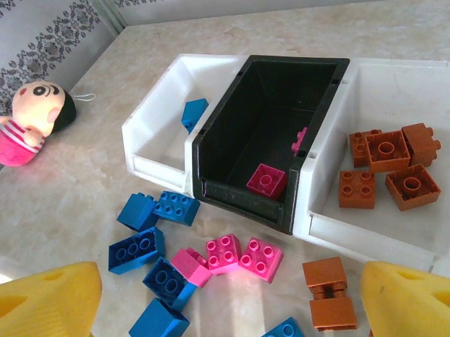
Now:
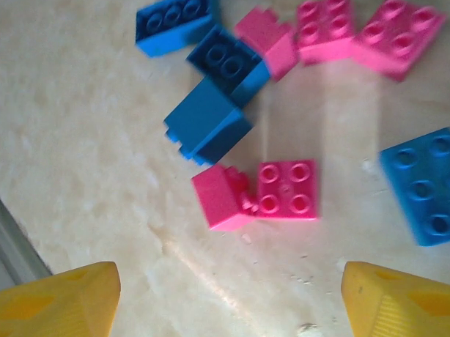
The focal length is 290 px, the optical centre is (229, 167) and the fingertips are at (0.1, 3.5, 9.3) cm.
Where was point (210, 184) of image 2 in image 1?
out of view
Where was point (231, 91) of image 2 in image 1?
[172, 303]
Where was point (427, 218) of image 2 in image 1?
out of view
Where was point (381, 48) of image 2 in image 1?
[252, 269]
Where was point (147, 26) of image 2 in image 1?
[116, 256]
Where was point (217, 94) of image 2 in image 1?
[163, 308]
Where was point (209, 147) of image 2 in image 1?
out of view
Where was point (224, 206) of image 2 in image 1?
out of view
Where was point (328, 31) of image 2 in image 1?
[224, 259]
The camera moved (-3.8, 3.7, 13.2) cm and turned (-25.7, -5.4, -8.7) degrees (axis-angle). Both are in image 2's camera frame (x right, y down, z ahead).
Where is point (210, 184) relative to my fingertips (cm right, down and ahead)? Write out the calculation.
In image 1: out of view, so can't triangulate
Estimated depth ≈ 15.8 cm
Right of the camera = (x − centre x) × depth ÷ focal length = (210 − 229) × 15.8 ÷ 290 = -1.0 cm
Down from the camera = (y − centre y) × depth ÷ focal length = (184 − 167) × 15.8 ÷ 290 = 0.9 cm
From the fingertips = (right, down, depth) − fingertips = (-1.0, 0.9, 15.8) − (0.1, 3.5, 9.3) = (-1.1, -2.6, 6.5) cm
Between the fingers? no
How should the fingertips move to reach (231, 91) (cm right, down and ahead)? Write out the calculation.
In image 1: (172, 303)
Lens distortion: small
Corrected for the turn = (172, 303) rotated by (25.7, 5.4, 8.7) degrees = (196, 157)
Disparity in y = 157 − 91 = 66 px
Pixels from centre = 157 − 167 = -10 px
Depth = (focal length × move down − pixels from centre × move ahead) ÷ disparity = (290 × 3.7 − (-10) × 13.2) ÷ 66 = (1073 − (-132)) ÷ 66 = 1205 ÷ 66 = 18.3 cm
Right of the camera = (x − centre x) × depth ÷ focal length = (231 − 229) × 18.3 ÷ 290 = 0.1 cm
Down from the camera = (y − centre y) × depth ÷ focal length = (91 − 167) × 18.3 ÷ 290 = -4.8 cm
From the fingertips = (right, down, depth) − fingertips = (0.1, -4.8, 18.3) − (0.1, 3.5, 9.3) = (0.0, -8.3, 9.0) cm
Between the fingers? no
